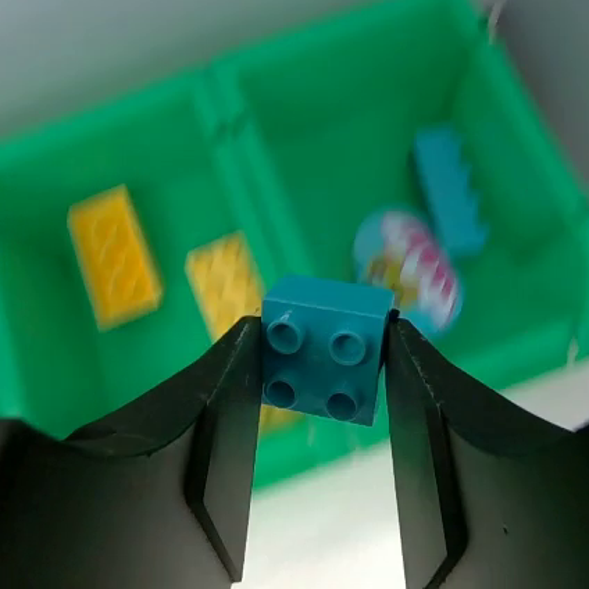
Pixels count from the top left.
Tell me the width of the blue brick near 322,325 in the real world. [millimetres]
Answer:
29 millimetres.
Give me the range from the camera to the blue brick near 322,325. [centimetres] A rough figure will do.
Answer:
13 centimetres.
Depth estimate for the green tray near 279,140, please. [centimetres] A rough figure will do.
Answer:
30 centimetres.
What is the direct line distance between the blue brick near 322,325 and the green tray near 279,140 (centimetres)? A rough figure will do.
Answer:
19 centimetres.
